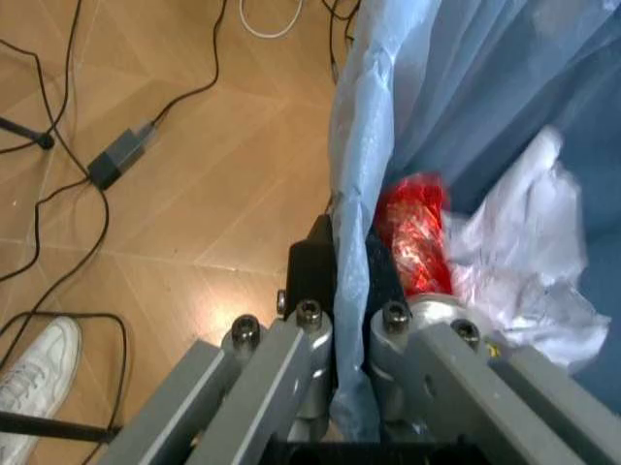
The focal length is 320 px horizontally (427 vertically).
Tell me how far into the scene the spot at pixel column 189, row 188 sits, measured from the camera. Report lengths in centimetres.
80.8

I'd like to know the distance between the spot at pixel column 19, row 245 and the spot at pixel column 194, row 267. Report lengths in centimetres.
39.7

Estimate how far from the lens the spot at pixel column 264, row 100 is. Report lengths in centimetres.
90.2

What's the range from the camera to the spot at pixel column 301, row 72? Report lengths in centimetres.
94.4

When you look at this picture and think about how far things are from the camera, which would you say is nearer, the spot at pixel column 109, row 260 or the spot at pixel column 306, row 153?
spot at pixel column 109, row 260

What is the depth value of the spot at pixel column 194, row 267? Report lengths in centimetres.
76.1

